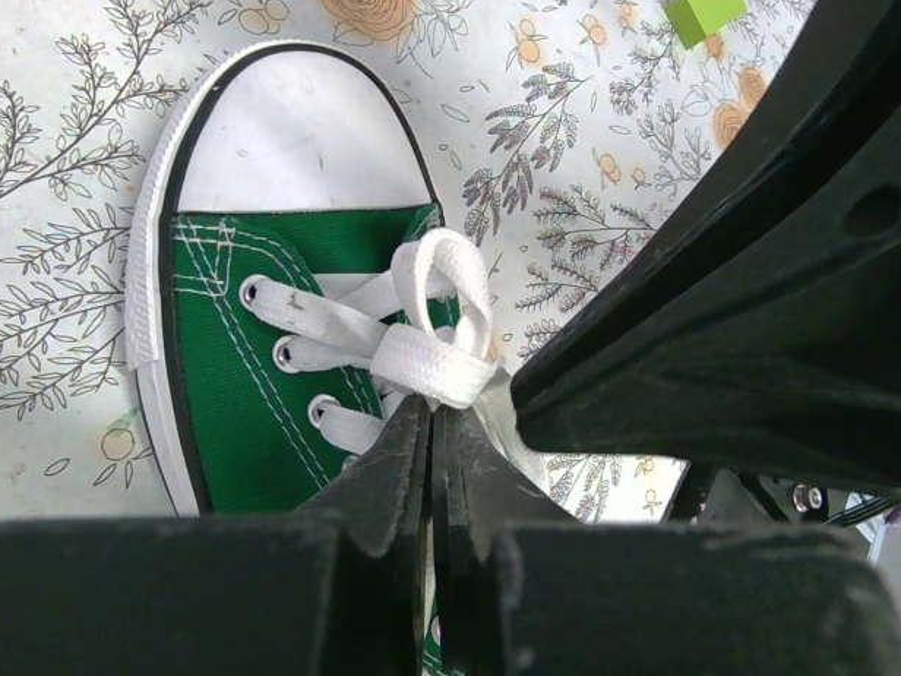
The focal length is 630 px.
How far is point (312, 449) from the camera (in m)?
0.157
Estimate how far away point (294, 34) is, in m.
0.215
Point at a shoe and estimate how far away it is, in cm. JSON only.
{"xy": [302, 272], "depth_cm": 15.3}
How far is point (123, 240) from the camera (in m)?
0.177
